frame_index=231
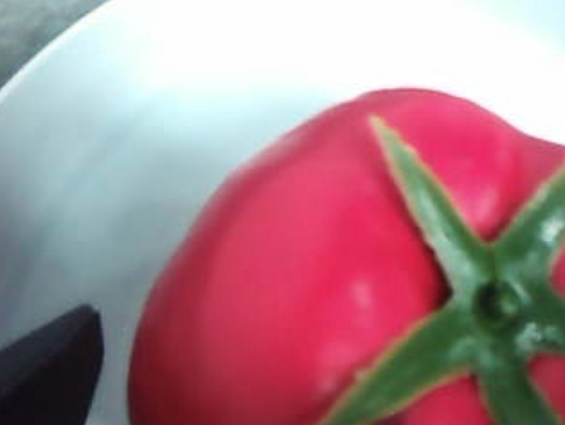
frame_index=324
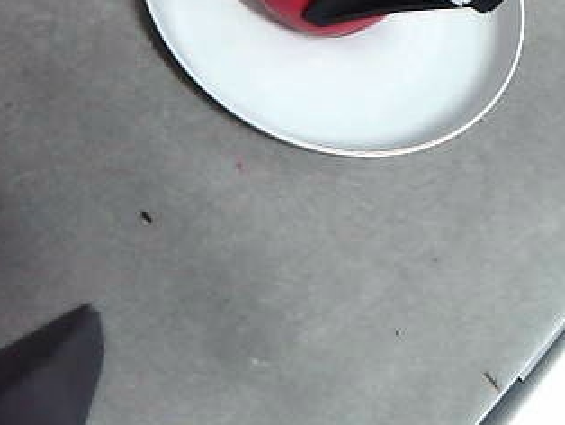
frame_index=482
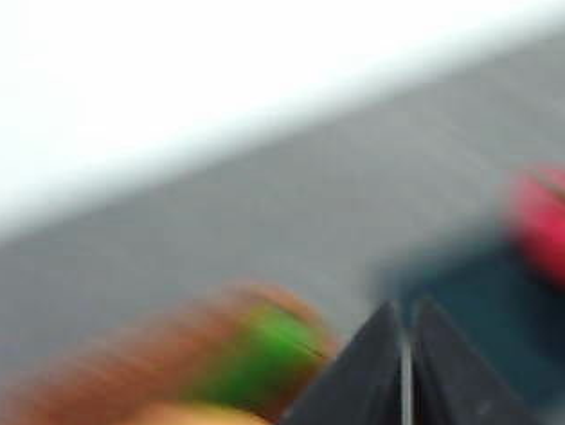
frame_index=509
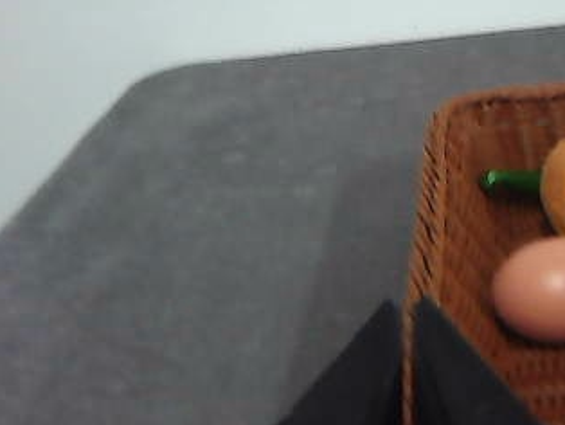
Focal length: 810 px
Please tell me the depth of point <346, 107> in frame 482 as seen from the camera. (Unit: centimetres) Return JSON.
{"estimate_cm": 81.3}
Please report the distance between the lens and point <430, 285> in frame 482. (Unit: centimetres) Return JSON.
{"estimate_cm": 59.0}
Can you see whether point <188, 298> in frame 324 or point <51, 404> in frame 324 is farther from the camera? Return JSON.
{"estimate": "point <188, 298> in frame 324"}
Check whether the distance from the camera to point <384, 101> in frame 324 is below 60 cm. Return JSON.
{"estimate": true}
